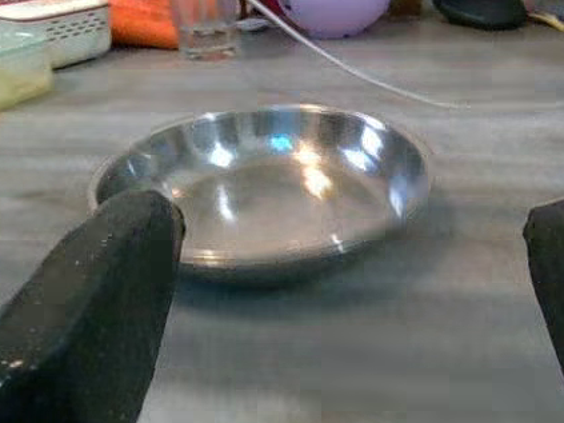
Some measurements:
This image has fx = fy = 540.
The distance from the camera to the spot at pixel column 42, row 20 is 519 millimetres.
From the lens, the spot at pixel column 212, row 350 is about 172 millimetres away.
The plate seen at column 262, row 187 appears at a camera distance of 261 millimetres.
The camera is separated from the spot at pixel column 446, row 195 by 244 millimetres.
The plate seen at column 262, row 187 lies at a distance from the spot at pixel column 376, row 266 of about 82 millimetres.
